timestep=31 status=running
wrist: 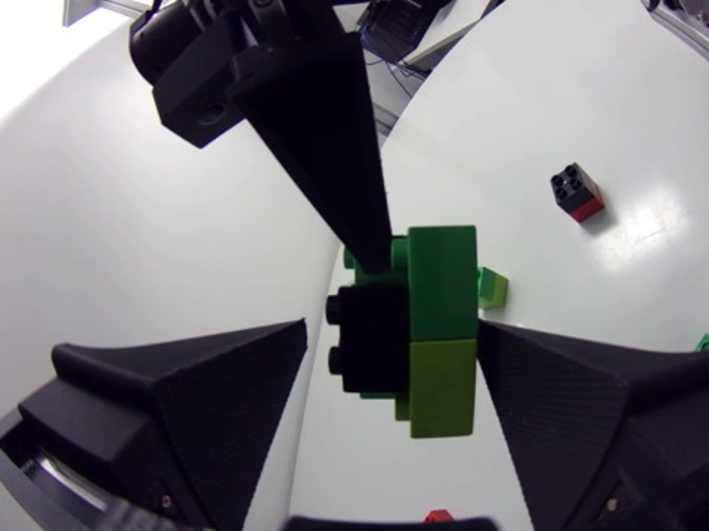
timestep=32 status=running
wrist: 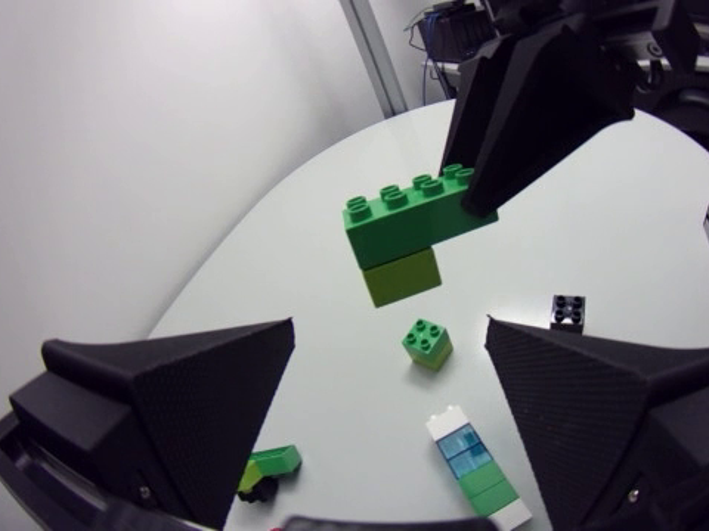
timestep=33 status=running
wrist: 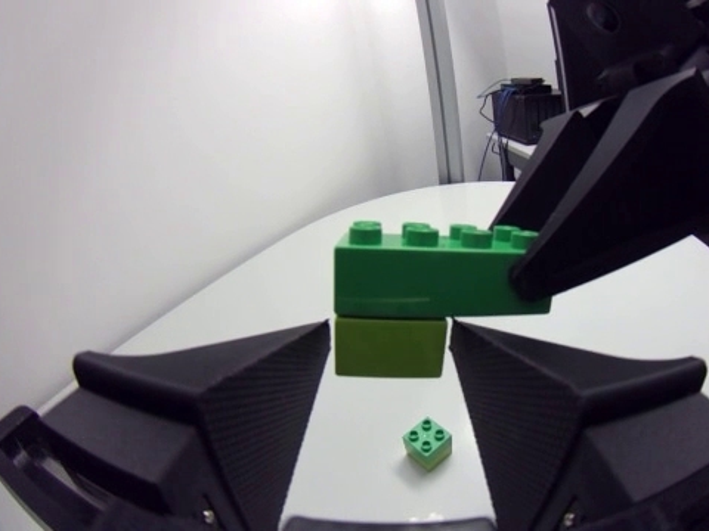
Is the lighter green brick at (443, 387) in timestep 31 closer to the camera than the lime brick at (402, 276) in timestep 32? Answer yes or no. Yes.
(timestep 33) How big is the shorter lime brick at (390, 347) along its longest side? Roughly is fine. 0.03 m.
